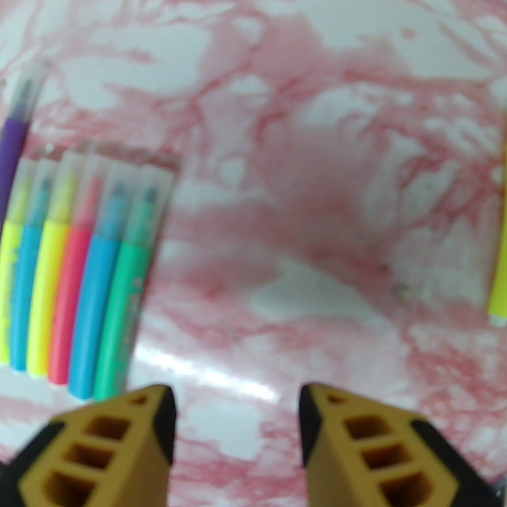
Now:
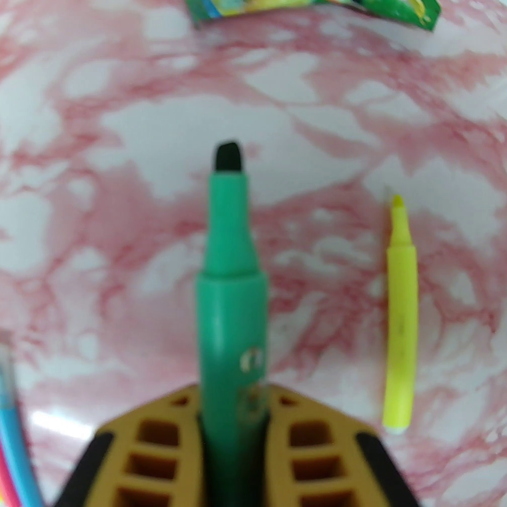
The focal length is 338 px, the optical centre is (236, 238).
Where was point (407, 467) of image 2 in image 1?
[491, 378]
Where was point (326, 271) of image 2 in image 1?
[463, 146]
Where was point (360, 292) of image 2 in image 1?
[486, 175]
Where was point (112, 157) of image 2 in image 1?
[282, 7]
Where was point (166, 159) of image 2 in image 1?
[335, 19]
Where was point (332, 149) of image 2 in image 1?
[468, 54]
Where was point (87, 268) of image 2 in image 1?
[248, 93]
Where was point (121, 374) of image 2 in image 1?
[264, 204]
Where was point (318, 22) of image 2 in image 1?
out of view
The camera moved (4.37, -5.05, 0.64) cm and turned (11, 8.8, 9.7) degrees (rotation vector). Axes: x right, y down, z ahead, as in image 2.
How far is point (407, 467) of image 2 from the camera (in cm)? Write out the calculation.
In image 1: (491, 378)
Lens distortion: too large to triangulate
Depth by eye ≈ 14.0 cm
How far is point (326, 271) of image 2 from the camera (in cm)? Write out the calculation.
In image 1: (463, 146)
Lens distortion: too large to triangulate
Depth by eye ≈ 15.1 cm
